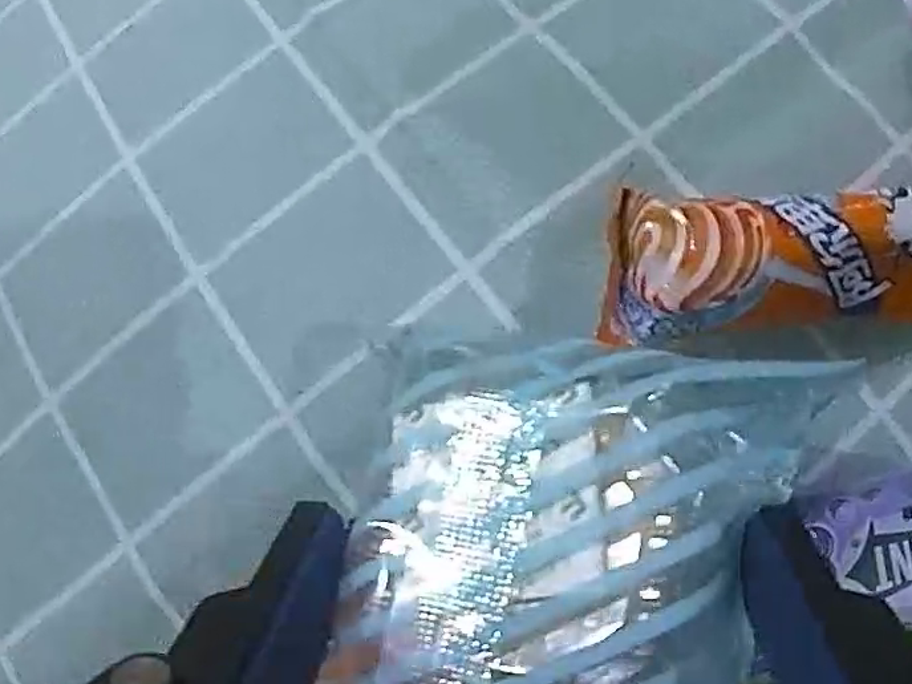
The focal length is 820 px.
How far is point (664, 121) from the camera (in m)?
0.161
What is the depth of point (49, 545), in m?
0.142
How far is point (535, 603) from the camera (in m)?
0.104
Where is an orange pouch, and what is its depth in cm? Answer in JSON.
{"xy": [692, 266], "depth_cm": 13.5}
